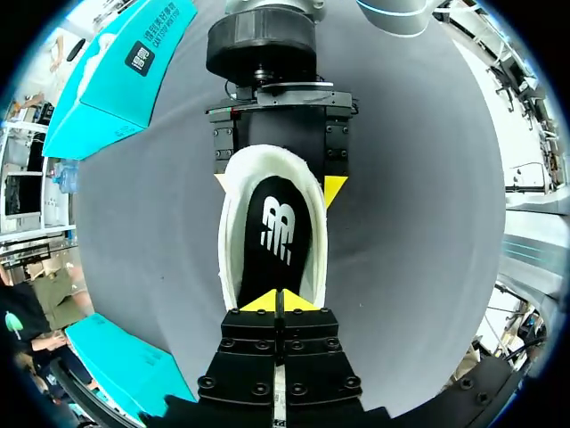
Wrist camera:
Question: distance camera the point at (x=229, y=215)
Answer: 13.3 cm

Question: Camera distance of the point at (x=301, y=321)?
Answer: 7.8 cm

Question: Range to the point at (x=214, y=221)?
Answer: 21.2 cm

Question: What's the depth to the point at (x=178, y=357)?
Answer: 24.0 cm

Question: Roughly how far is the point at (x=301, y=321) from the point at (x=214, y=221) in the actual scene?
Answer: 16.8 cm

Question: How far does the point at (x=388, y=249) lie from the point of view of this shot?
Answer: 19.4 cm

